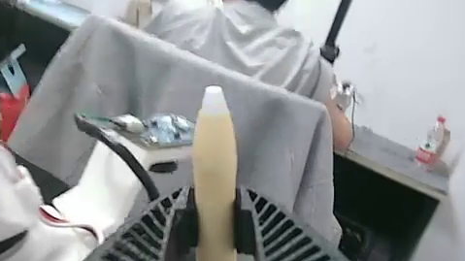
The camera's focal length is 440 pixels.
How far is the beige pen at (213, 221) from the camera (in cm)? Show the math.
Real size ≈ 1.0 cm
Edge pixels: (198, 221), (233, 221)
Apparent size = 233 - 198 = 35 px
Distance from the camera = focal length × real size / apparent size = 440 × 1.0 / 35 = 12.6 cm
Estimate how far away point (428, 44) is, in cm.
172.0
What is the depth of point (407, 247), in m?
1.47
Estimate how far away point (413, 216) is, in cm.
147.1
